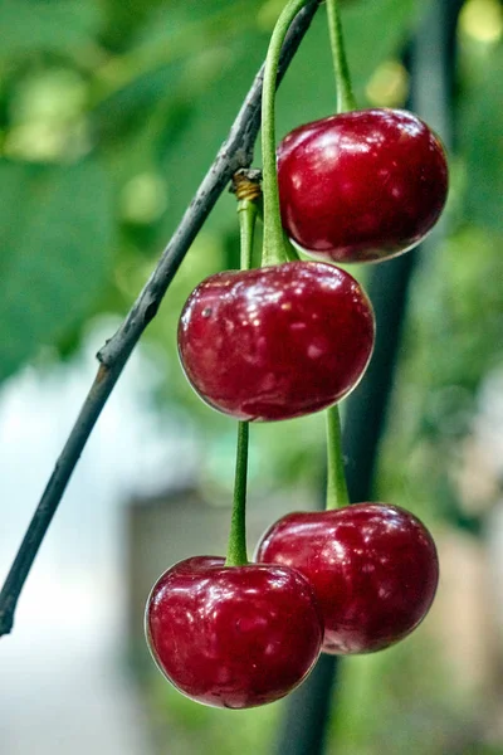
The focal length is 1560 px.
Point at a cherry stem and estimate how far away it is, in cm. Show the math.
Location: (243, 427)
Edges: (238, 565), (248, 198)
Size in pixels = √((248 − 238)² + (565 − 198)²) = 367 px
Real size ≈ 4.2 cm
Distance from the camera = focal length × real size / size in pixels = 1560 × 4.2 / 367 = 17.9 cm
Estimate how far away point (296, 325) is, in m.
0.160
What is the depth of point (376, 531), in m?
0.186
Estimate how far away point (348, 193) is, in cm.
17.7
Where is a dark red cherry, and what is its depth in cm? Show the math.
Location: (277, 340)
Edges: (179, 352), (372, 325)
Size in pixels = √((372 − 179)² + (352 − 325)²) = 195 px
Real size ≈ 2.0 cm
Distance from the camera = focal length × real size / size in pixels = 1560 × 2.0 / 195 = 16.0 cm
